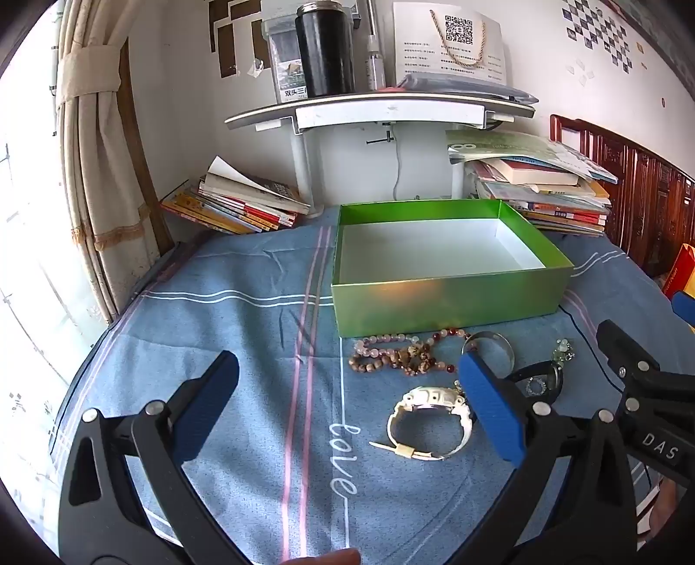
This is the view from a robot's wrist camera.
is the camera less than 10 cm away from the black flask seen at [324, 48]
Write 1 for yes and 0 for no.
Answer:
0
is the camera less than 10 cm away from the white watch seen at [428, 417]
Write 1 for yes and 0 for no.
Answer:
0
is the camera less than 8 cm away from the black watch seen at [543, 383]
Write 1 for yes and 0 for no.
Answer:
0
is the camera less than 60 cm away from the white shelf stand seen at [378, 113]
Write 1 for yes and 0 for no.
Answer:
1
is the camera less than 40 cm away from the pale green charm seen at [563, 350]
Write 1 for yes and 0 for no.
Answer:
1
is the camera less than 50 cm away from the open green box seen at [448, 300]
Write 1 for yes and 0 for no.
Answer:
1
